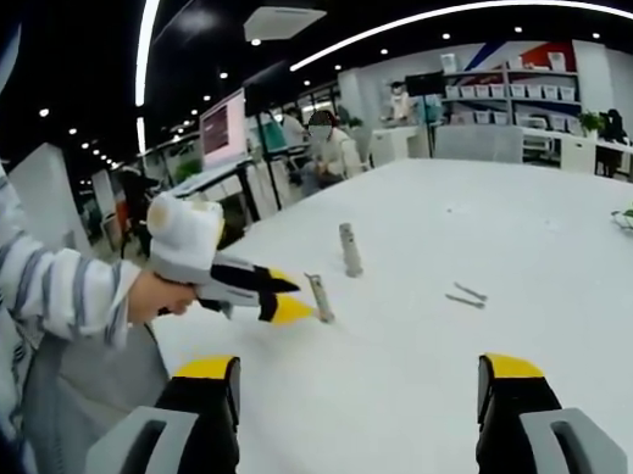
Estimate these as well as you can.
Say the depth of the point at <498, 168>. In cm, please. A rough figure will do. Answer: Estimated at 75 centimetres.
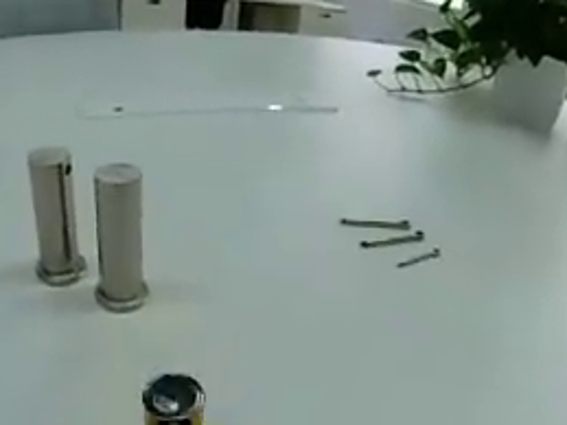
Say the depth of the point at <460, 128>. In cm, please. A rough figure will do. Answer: Estimated at 59 centimetres.
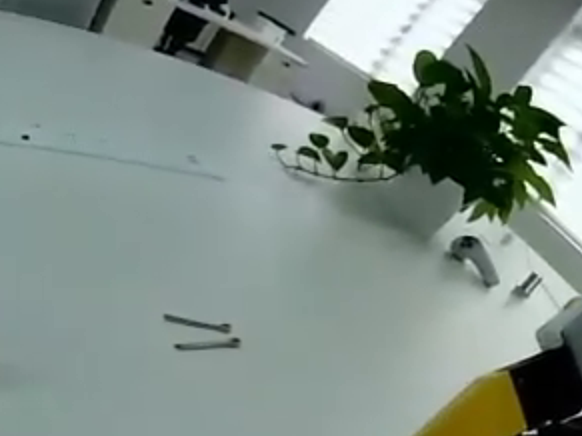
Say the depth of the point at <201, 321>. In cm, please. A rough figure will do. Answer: Estimated at 30 centimetres.
